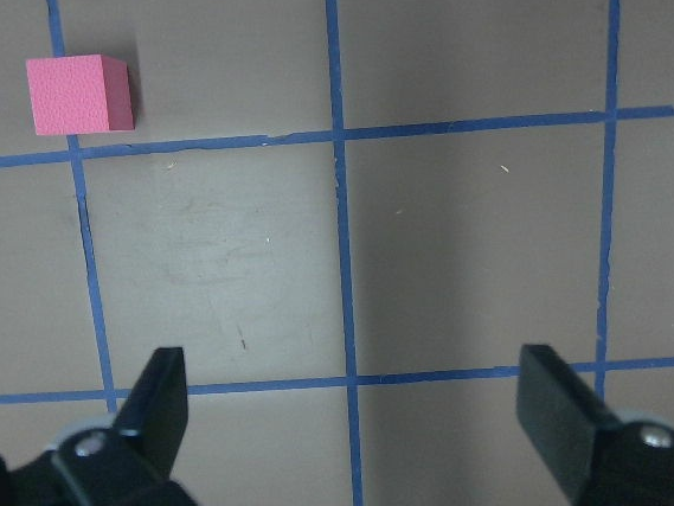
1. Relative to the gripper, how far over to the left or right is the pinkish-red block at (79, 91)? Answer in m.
left by 0.20
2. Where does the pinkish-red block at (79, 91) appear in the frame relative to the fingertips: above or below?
above
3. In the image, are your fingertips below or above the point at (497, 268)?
below
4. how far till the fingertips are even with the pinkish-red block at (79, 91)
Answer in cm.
29
